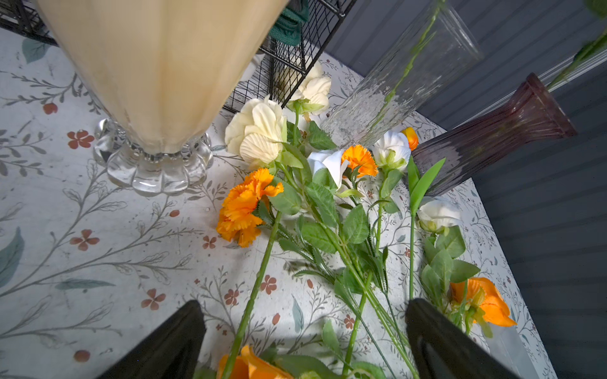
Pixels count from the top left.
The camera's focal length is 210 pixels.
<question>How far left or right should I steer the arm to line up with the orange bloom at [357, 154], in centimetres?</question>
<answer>Right by 7.6 cm</answer>
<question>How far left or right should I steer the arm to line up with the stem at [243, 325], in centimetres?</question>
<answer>Left by 4.4 cm</answer>
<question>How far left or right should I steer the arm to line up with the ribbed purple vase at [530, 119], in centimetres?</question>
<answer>Right by 30.6 cm</answer>
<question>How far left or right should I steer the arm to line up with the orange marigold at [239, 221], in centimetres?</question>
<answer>Left by 5.3 cm</answer>
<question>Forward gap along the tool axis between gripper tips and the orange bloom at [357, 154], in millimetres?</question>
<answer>About 225 mm</answer>
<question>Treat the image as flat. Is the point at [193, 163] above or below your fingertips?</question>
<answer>Above</answer>
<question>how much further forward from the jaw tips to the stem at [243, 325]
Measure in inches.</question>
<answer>About 1.4 in</answer>
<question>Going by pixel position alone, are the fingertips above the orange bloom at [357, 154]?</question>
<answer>No</answer>
